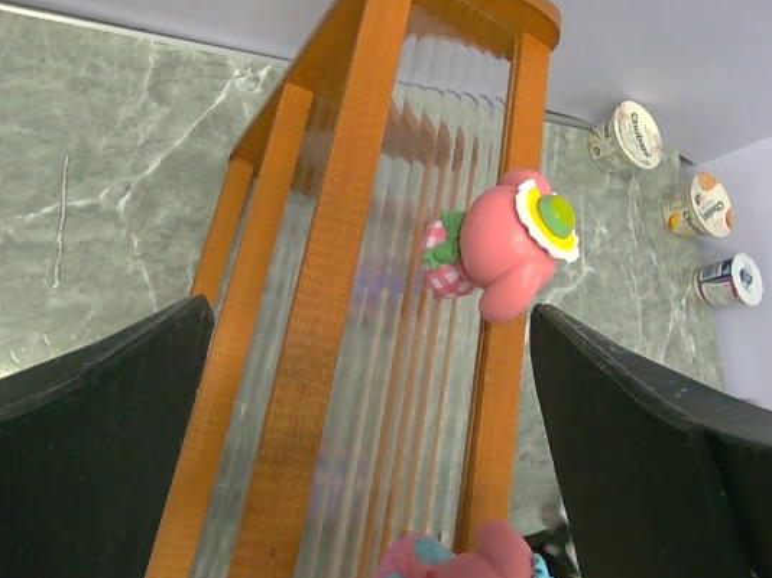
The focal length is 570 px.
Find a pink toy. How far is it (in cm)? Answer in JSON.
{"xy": [502, 247], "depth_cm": 19.7}
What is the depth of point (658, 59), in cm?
64.1
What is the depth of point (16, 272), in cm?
40.9
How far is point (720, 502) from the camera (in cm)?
6.3
